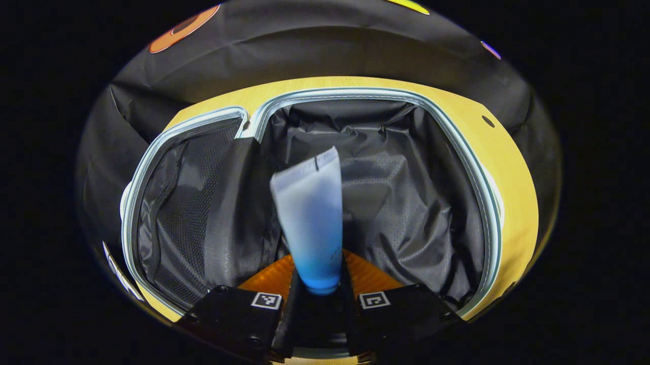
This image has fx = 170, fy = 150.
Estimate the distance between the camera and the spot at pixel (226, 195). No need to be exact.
around 0.10 metres
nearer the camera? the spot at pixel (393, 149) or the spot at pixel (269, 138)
the spot at pixel (269, 138)
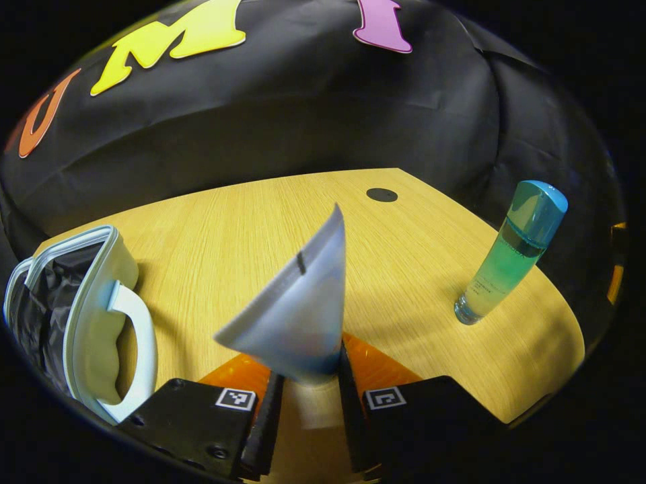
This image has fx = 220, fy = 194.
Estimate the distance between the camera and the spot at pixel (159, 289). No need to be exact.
around 0.17 metres
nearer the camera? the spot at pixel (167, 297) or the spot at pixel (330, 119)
the spot at pixel (167, 297)
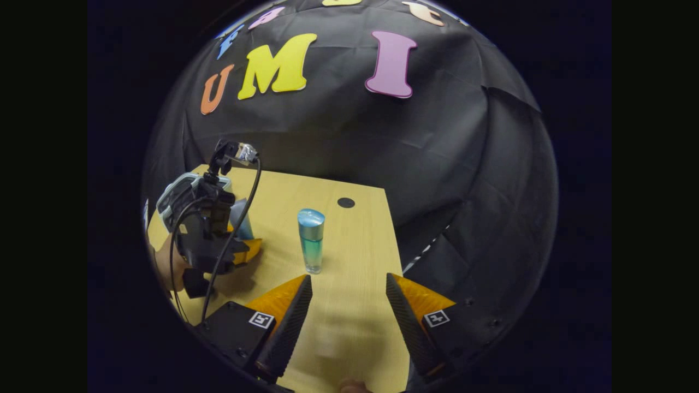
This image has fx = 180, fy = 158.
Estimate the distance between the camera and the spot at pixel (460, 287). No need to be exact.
around 0.72 metres
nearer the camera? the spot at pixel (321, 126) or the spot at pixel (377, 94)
the spot at pixel (377, 94)
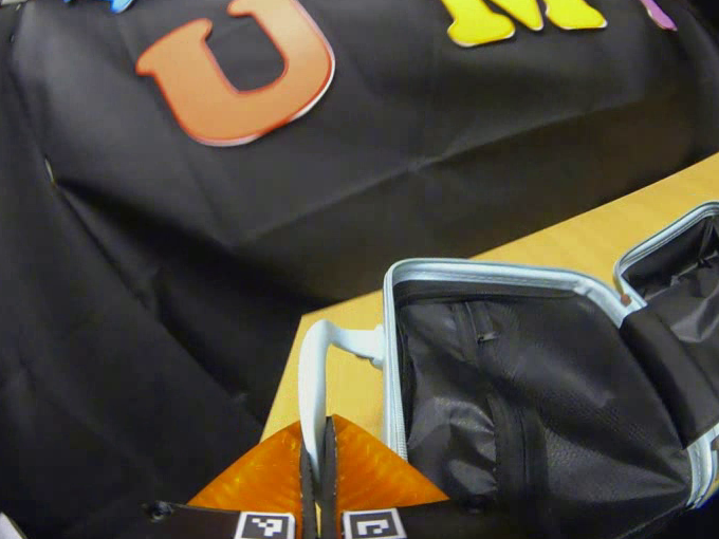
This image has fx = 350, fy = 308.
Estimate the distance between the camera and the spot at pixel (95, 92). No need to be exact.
around 0.35 metres
